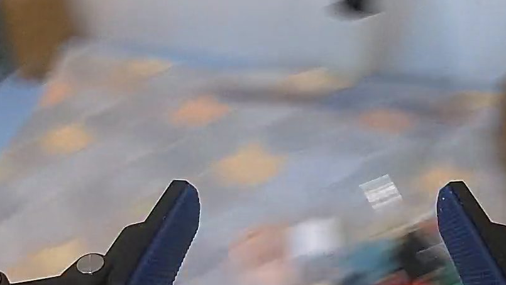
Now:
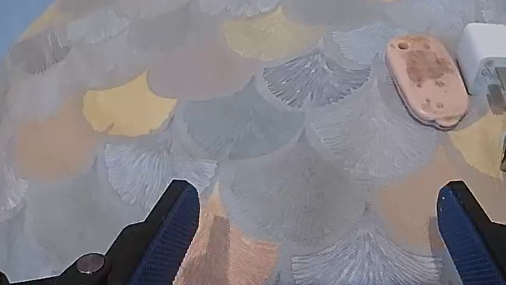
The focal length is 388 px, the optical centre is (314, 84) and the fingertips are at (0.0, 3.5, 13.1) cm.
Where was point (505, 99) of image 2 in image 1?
[326, 274]
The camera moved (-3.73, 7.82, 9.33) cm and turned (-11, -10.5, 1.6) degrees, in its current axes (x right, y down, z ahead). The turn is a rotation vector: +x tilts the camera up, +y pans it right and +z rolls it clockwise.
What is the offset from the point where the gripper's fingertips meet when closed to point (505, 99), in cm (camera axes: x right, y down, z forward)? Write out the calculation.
In image 1: (326, 274)
Lens distortion: too large to triangulate
Depth by eye ≈ 18.9 cm
Right of the camera ≈ 10.2 cm
Down from the camera ≈ 0.8 cm
From the fingertips = (right, down, depth) - fingertips = (10.2, 0.8, 18.9) - (0.0, 3.5, 13.1) = (10.2, -2.7, 5.8) cm
Would closing now pinch that exact spot? no
